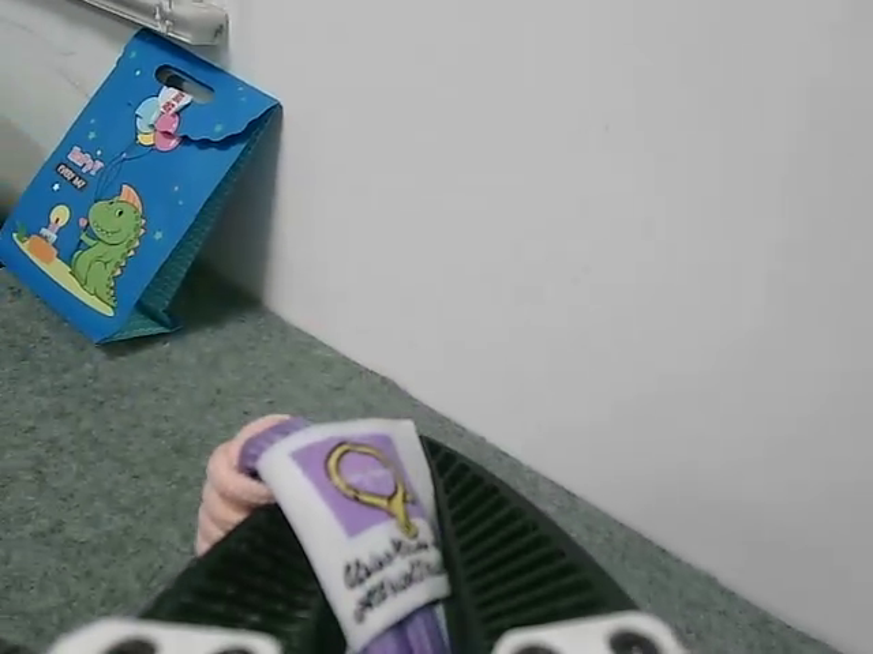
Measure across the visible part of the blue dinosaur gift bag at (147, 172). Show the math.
True size ≈ 28.0 cm
Endpoints: (65, 318), (209, 63)
Apparent size = √((209 - 65)² + (318 - 63)²) = 293 px
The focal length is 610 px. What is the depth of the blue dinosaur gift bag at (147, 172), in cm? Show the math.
Distance from the camera = focal length × true size / apparent size = 610 × 28.0 / 293 = 58.3 cm
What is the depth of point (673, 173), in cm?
40.3
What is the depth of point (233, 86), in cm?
58.7
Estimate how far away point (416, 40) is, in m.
0.474
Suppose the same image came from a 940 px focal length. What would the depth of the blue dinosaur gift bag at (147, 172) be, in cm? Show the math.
Distance from the camera = focal length × true size / apparent size = 940 × 28.0 / 293 = 89.8 cm
